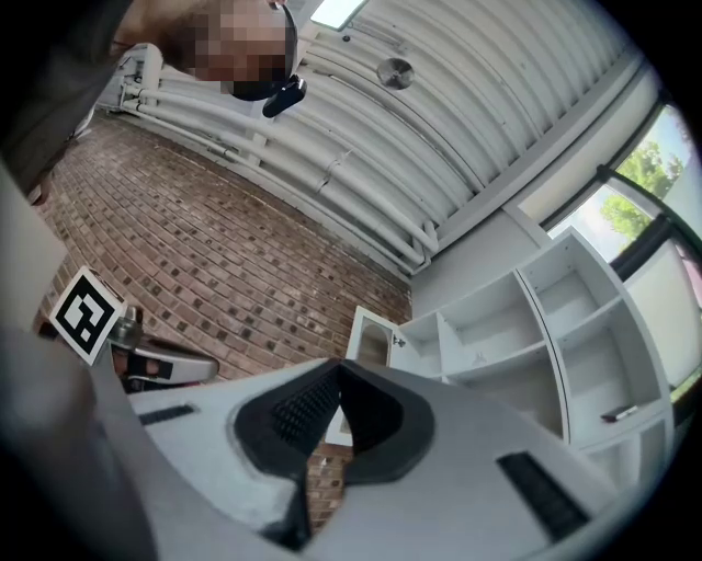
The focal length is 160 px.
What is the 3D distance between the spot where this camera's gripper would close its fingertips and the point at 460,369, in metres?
0.670

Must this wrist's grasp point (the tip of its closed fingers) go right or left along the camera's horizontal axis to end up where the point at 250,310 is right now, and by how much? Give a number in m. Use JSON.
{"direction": "left", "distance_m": 0.426}

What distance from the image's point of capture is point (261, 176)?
1093mm

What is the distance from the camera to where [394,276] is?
1.479 meters

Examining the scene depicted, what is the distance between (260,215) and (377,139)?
1.049 m

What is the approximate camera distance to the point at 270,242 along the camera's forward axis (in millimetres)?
931

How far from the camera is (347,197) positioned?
1092 millimetres

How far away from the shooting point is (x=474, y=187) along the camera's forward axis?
1117mm

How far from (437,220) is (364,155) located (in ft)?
2.859

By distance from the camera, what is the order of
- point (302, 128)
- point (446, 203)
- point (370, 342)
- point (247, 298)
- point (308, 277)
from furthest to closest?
point (446, 203), point (302, 128), point (308, 277), point (370, 342), point (247, 298)

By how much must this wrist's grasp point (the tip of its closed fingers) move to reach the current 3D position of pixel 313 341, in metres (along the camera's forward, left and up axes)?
(0.679, 0.154, -0.256)

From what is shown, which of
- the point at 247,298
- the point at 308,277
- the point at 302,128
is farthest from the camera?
the point at 302,128

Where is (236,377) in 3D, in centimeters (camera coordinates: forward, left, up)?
(52.8, 43.0, -38.8)

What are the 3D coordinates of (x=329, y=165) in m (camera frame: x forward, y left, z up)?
(0.927, 0.102, 0.713)

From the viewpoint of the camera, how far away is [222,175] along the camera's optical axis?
0.963m

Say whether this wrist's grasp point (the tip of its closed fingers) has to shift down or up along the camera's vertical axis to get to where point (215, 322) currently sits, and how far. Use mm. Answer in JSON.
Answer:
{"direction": "down", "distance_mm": 130}

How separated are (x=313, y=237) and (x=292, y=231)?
154 millimetres

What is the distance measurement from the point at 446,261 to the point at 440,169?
77.9 cm

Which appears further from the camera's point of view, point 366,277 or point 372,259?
point 372,259

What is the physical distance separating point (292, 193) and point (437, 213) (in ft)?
4.106

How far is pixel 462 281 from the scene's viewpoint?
3.562ft

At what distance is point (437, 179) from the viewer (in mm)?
1148

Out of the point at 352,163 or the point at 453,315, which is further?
the point at 352,163

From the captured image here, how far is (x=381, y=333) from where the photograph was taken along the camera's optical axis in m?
0.879

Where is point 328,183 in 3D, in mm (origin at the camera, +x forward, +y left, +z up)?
(1056, 119, 663)

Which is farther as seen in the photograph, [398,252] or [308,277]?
[398,252]

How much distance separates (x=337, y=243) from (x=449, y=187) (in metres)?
1.074
